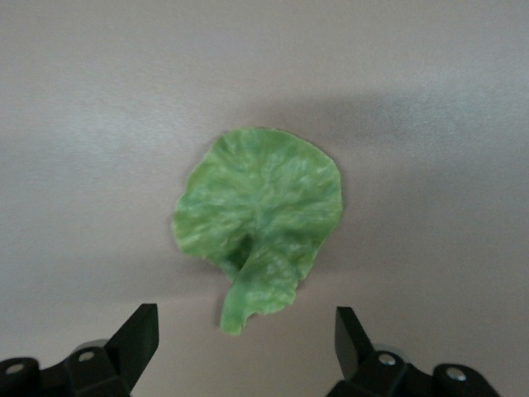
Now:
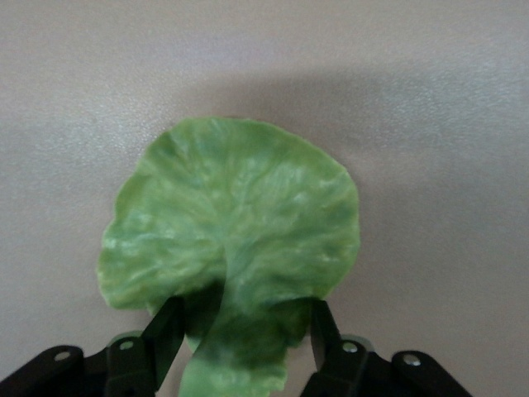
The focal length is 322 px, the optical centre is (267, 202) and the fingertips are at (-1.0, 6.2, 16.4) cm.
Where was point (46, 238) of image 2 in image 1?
[139, 204]
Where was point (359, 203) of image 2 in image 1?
[341, 183]
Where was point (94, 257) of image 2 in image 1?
[169, 216]
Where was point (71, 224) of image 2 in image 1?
[156, 195]
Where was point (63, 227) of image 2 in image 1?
[150, 197]
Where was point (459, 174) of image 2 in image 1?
[407, 165]
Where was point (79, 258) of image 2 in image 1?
[159, 217]
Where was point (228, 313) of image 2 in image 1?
[257, 252]
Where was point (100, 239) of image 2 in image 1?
[174, 205]
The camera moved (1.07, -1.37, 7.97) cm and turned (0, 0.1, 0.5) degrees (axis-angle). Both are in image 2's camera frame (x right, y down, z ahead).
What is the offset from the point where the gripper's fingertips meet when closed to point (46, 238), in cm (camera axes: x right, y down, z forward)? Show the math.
In image 1: (139, 204)
Lens distortion: small
Corrected for the turn = (139, 204) rotated by (0, -0.1, -0.5) degrees = (138, 205)
Disparity in x = 138 - 46 = 92 px
Pixels from centre = 138 - 267 = -129 px
Depth = (focal length · move right - pixels from centre · move ahead) / disparity = (322 · 1.07 - (-129) · 7.97) / 92 = (344.54 - (-1028.13)) / 92 = 1372.67 / 92 = 14.9 cm
Right of the camera = (x - centre x) · depth / focal length = (46 - 267) · 14.9 / 322 = -10.2 cm
Down from the camera = (y - centre y) · depth / focal length = (238 - 202) · 14.9 / 322 = 1.7 cm
From the fingertips = (right, down, depth) - fingertips = (-10.2, 1.7, 14.9) - (-1.0, 6.2, 16.4) = (-9.2, -4.5, -1.5) cm
Between the fingers? no
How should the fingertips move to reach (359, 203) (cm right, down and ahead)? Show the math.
In image 1: (341, 183)
Lens distortion: small, but the point shifts too little to triangulate reliably
Estimated depth ≈ 14.8 cm
Right of the camera = (x - centre x) · depth / focal length = (359 - 267) · 14.8 / 322 = 4.2 cm
Down from the camera = (y - centre y) · depth / focal length = (203 - 202) · 14.8 / 322 = 0.0 cm
From the fingertips = (right, down, depth) - fingertips = (4.2, 0.0, 14.8) - (-1.0, 6.2, 16.4) = (5.2, -6.2, -1.6) cm
Between the fingers? no
